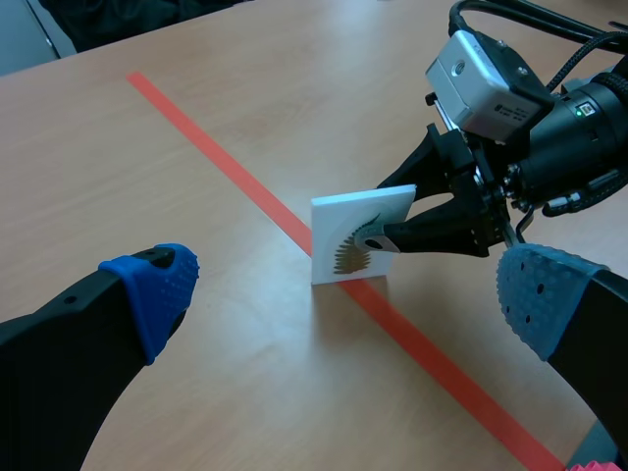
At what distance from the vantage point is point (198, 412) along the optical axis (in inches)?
10.02

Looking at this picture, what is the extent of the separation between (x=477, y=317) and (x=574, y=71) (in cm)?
42.8

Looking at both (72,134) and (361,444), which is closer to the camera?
(361,444)

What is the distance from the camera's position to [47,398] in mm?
65

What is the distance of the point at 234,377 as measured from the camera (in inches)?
10.57

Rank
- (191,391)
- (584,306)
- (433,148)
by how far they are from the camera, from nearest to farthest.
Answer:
(584,306), (433,148), (191,391)

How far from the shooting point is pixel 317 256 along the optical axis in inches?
11.03

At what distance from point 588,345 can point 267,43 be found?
0.536m

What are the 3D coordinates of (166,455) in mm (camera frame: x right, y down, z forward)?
(-95, 134, 240)

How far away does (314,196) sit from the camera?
36.4cm

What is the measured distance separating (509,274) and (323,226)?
16.1 centimetres

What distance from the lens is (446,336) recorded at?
29.0cm

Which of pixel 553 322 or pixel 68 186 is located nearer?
pixel 553 322

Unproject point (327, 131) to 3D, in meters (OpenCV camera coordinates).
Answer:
(0.011, -0.120, 0.416)

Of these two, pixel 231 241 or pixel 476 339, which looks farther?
pixel 231 241

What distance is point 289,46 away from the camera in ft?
1.675

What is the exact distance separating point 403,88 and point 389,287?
0.274m

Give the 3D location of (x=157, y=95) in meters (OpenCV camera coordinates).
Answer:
(-0.186, -0.171, 0.445)

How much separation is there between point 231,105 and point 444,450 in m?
0.392

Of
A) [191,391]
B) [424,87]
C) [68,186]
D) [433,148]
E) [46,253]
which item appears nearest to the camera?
[433,148]

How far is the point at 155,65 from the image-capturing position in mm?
480

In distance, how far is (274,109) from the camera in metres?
0.435

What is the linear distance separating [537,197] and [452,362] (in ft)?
0.433
